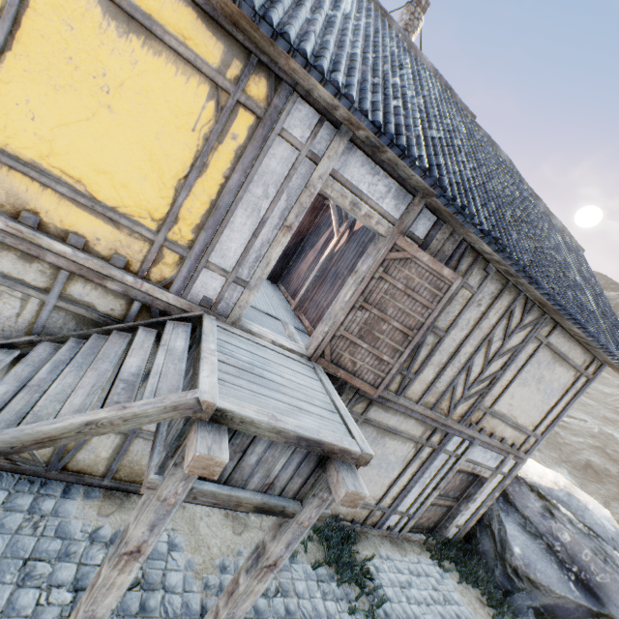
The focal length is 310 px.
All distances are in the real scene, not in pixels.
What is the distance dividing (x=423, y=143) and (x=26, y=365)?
4.92 metres

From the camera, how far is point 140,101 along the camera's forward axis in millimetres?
3092

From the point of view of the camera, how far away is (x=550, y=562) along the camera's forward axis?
7207 mm

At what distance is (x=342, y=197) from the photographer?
3.98m

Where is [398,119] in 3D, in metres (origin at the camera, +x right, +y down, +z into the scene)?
(1.06, -2.25, 3.66)

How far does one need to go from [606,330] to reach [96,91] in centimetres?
934

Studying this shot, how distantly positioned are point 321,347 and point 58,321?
3.25m

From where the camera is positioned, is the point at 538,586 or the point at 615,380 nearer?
the point at 538,586

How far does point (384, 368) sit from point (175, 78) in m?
4.36

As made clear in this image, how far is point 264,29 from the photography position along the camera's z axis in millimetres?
2713

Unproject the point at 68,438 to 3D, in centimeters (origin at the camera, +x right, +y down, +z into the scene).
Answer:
(-167, 89, 214)

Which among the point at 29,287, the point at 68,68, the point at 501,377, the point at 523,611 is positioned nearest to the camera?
the point at 68,68

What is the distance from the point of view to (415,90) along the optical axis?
502cm

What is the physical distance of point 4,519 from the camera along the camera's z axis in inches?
140

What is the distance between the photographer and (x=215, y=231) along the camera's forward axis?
146 inches

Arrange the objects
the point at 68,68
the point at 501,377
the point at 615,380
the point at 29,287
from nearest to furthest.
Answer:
1. the point at 68,68
2. the point at 29,287
3. the point at 501,377
4. the point at 615,380

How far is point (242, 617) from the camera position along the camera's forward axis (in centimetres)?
340

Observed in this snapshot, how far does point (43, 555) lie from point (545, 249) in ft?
29.1

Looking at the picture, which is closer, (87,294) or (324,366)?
(87,294)

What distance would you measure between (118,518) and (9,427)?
285cm

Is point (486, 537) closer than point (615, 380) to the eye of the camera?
Yes

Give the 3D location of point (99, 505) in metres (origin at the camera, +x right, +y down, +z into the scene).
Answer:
(-2.88, 2.68, 4.23)

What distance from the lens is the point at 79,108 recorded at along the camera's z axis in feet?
9.79
